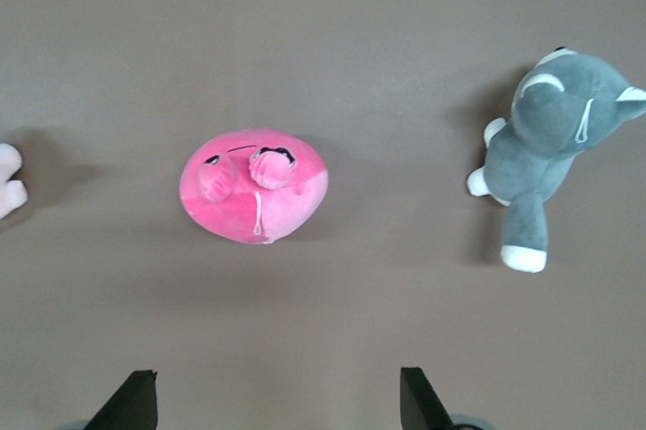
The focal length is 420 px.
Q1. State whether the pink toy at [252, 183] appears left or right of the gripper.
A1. Left.

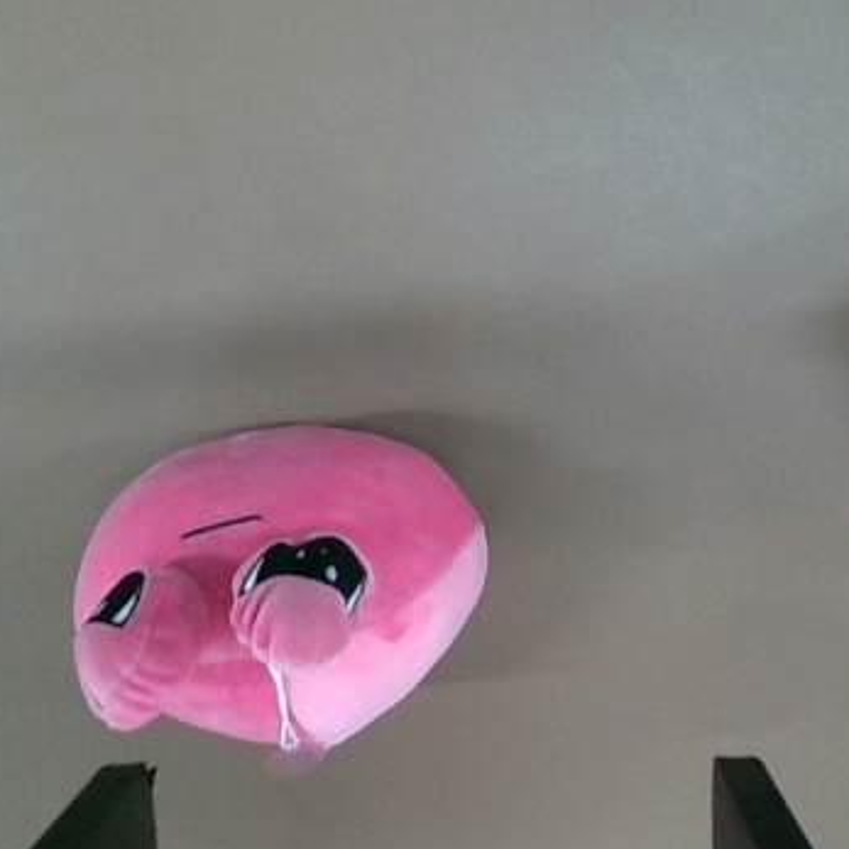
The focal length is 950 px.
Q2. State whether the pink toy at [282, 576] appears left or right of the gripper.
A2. Left.

